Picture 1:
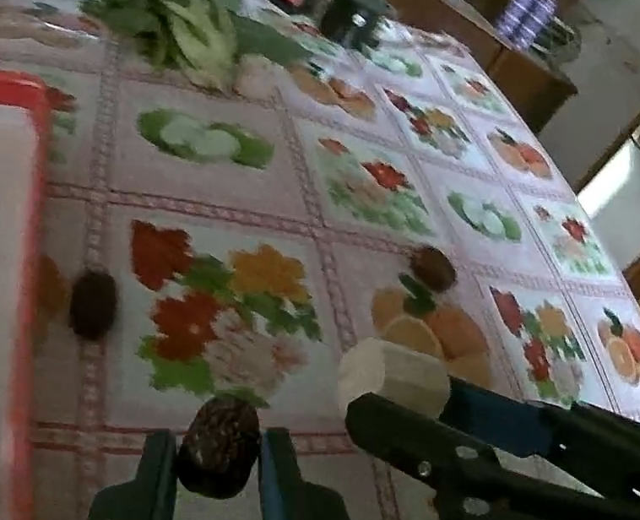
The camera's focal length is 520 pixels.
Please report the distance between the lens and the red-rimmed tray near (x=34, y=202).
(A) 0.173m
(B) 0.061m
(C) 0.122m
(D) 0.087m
A
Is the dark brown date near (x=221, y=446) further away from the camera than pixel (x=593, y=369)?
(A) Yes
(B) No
B
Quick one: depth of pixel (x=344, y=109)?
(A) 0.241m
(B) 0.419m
B
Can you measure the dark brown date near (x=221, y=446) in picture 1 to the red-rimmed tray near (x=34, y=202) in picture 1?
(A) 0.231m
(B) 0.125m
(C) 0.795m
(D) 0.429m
B
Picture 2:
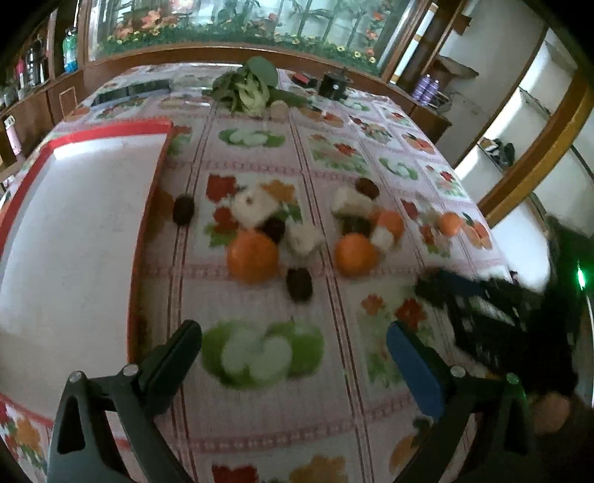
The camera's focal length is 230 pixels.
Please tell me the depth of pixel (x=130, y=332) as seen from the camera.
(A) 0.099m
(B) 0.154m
A
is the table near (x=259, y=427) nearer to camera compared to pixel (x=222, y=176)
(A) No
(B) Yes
B
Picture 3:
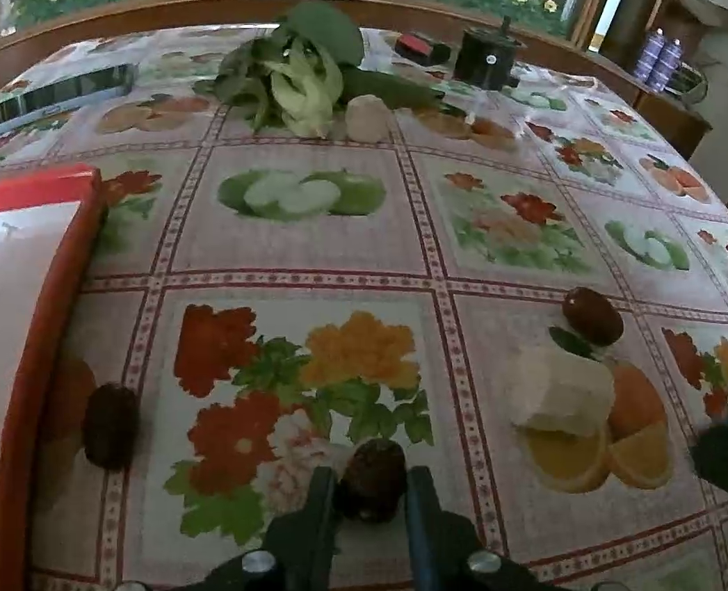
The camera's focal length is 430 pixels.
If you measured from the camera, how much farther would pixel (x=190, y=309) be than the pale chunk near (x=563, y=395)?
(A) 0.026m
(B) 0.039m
A
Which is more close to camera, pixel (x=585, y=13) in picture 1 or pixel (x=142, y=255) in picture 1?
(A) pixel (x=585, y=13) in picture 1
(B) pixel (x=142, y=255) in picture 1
B
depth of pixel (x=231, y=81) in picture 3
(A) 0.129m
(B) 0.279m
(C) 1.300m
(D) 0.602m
B
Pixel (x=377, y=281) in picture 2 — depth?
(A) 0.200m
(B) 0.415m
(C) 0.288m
A
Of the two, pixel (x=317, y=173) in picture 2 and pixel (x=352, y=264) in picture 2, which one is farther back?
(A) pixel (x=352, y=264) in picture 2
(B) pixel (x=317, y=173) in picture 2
B
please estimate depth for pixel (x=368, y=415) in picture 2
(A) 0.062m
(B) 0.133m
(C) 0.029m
B
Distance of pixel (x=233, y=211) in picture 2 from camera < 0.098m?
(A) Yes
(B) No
B
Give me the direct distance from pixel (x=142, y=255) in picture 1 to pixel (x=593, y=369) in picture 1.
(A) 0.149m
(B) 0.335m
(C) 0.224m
B
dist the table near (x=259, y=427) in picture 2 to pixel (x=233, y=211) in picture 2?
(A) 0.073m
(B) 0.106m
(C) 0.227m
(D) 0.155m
D
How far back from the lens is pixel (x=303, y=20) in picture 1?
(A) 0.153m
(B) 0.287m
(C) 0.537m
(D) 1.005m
C
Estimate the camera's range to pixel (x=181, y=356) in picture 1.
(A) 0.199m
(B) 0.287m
A
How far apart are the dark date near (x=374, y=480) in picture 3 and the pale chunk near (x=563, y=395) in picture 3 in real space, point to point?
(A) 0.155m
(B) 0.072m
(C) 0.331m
B
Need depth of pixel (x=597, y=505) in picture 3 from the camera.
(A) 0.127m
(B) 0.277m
A
